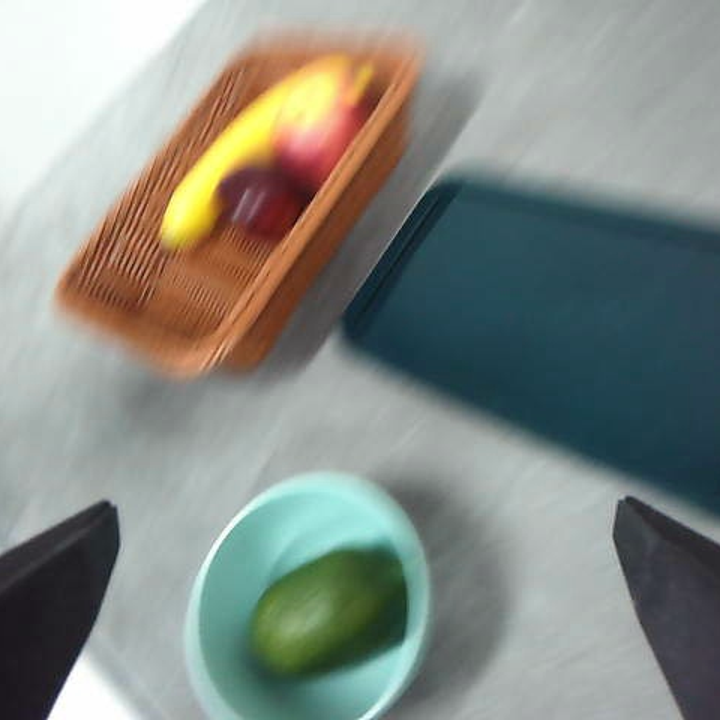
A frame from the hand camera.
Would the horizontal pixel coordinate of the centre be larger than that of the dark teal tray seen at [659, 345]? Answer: no
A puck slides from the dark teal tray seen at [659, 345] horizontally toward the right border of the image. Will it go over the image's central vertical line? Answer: no
